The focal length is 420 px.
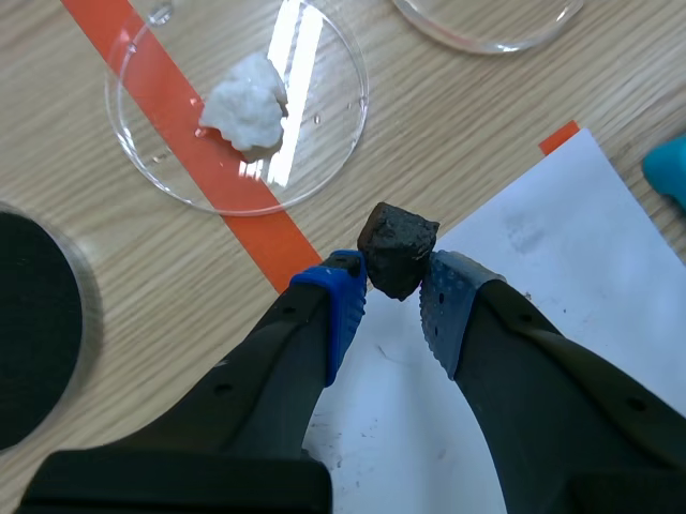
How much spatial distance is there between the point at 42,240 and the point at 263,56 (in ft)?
0.325

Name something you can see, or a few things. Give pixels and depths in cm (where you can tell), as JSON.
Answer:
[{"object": "white paper", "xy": [557, 280], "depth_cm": 16.1}, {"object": "white mineral", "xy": [248, 105], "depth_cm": 14.2}, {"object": "black-filled round dish", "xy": [31, 320], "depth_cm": 14.0}, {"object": "clear dish", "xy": [332, 139]}]

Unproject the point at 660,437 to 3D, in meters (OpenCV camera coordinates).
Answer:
(0.049, 0.027, 0.066)

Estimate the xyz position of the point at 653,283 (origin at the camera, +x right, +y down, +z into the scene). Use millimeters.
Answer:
(121, 7, 165)

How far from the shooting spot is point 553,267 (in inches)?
6.36

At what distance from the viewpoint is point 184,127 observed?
0.505 feet

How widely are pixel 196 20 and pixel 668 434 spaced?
18.5 centimetres

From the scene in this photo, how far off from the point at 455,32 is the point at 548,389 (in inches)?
5.64

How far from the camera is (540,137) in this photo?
167 millimetres

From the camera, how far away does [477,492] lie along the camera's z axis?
0.496 ft

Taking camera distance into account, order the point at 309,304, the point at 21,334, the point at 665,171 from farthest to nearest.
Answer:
the point at 665,171
the point at 21,334
the point at 309,304

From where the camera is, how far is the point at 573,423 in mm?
77

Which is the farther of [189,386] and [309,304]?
[189,386]

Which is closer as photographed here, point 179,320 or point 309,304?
point 309,304

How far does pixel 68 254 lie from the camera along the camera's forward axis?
0.144 meters

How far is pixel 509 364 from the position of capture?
98mm

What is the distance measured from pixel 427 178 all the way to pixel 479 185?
2.1cm

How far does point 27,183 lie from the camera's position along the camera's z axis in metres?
0.147
